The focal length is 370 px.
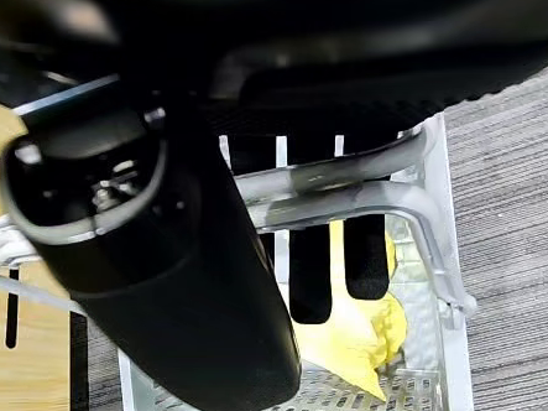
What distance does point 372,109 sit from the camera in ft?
0.220

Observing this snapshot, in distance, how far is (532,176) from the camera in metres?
0.606

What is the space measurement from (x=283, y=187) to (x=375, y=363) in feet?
1.093

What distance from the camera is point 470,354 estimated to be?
20.43 inches

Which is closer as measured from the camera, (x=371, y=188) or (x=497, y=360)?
(x=371, y=188)

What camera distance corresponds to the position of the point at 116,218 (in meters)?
0.050

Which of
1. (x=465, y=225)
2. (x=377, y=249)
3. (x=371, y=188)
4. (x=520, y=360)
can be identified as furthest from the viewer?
(x=465, y=225)

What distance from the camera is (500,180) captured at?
2.031ft

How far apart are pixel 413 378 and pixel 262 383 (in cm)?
35.7

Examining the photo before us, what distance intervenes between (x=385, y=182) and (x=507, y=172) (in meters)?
0.640

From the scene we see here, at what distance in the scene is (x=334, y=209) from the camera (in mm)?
98

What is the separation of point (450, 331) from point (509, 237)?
471mm

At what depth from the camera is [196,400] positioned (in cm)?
7.7

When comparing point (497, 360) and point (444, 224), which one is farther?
point (497, 360)

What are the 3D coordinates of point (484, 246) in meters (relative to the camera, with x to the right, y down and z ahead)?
(0.337, 0.066, 0.580)

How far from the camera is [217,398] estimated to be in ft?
0.253

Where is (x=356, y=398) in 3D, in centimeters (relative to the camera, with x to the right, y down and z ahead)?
(8.5, 19.6, 35.6)

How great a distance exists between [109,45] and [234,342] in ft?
0.164

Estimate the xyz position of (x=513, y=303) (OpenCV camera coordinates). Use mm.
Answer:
(359, 146, 530)

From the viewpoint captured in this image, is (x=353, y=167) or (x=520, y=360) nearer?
(x=353, y=167)

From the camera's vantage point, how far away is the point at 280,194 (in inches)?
3.87

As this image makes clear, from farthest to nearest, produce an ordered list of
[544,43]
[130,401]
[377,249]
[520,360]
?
[520,360]
[130,401]
[377,249]
[544,43]
